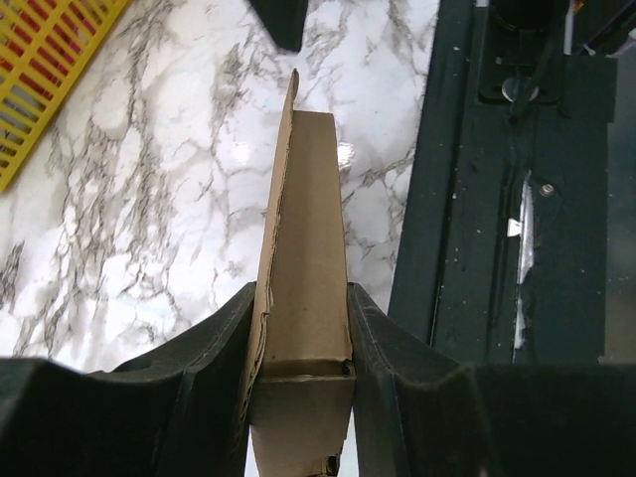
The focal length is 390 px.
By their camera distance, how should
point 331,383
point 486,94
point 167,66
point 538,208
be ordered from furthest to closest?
1. point 167,66
2. point 486,94
3. point 538,208
4. point 331,383

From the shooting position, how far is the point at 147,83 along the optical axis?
0.43 metres

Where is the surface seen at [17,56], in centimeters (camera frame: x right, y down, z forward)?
(-29.0, -17.9, 36.9)

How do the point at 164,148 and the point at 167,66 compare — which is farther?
the point at 167,66

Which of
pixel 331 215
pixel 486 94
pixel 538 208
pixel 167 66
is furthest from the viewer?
pixel 167 66

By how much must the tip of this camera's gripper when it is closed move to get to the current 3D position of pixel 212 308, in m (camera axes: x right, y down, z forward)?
(-0.091, 0.040, 0.198)

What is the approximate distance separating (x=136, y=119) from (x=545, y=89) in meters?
0.41

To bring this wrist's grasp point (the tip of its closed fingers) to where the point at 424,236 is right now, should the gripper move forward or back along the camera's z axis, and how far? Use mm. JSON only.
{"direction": "forward", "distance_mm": 189}

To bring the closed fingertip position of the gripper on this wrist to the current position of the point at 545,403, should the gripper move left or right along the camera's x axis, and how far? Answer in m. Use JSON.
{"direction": "right", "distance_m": 0.025}

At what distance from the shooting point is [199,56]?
0.43 meters

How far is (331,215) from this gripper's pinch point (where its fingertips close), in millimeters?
35

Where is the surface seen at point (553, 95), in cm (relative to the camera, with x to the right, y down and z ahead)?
(20.7, -13.1, 34.3)

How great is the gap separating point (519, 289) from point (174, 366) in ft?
0.99

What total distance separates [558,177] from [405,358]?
0.32 meters

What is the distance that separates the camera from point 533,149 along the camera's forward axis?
337 mm

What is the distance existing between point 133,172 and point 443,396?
42.4cm

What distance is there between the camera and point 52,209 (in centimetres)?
40.4

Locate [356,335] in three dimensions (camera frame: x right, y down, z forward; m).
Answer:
(0.009, 0.025, 0.104)

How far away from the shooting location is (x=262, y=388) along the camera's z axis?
10.9 cm

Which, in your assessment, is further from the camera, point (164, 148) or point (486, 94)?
point (164, 148)

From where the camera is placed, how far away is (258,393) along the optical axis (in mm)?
111

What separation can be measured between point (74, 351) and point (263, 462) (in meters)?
0.30

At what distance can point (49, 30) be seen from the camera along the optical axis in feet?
1.26

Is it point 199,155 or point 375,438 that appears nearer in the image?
point 375,438

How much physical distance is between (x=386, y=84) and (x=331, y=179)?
24.3 cm

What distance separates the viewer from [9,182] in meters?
0.42

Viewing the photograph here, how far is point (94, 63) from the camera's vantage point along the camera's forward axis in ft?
1.48
